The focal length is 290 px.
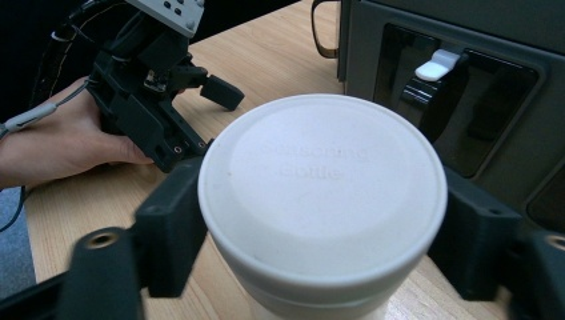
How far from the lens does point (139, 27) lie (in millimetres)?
168

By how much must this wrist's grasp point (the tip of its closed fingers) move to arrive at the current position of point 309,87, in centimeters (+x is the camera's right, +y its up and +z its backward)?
(1.9, 8.1, -18.3)

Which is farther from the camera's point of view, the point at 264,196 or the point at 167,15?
the point at 167,15

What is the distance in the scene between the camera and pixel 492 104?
0.438ft

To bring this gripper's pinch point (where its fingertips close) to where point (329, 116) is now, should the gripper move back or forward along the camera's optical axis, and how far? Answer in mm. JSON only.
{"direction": "back", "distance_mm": 30}

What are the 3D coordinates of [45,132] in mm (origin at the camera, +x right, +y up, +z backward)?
(-153, 18, -187)

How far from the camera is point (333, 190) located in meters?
0.066

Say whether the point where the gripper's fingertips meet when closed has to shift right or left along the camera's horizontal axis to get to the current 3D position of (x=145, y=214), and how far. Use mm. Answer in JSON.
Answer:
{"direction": "left", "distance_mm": 38}

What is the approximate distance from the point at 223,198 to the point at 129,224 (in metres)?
0.162

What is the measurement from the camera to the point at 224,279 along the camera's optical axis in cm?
16.5

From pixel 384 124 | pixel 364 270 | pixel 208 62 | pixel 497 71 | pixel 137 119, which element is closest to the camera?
pixel 364 270

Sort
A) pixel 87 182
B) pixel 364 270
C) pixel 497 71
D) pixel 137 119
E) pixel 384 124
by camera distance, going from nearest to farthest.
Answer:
pixel 364 270
pixel 384 124
pixel 497 71
pixel 137 119
pixel 87 182

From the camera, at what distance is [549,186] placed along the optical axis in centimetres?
13.2

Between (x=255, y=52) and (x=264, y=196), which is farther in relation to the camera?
(x=255, y=52)

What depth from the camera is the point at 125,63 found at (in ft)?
0.585

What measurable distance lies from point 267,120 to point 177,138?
0.121m

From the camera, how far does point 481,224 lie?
6.3 cm

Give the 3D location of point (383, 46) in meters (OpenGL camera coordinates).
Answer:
(0.057, 0.065, -0.164)

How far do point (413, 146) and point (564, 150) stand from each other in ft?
0.311

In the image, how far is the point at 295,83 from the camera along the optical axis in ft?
0.996

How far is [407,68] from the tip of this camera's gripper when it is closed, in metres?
0.094

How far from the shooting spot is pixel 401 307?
0.479 ft

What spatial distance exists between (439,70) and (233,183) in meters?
0.112

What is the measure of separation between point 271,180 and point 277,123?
20 mm

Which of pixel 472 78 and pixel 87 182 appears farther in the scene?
pixel 87 182

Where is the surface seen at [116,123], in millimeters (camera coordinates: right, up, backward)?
(-107, 24, -186)

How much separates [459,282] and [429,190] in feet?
0.081
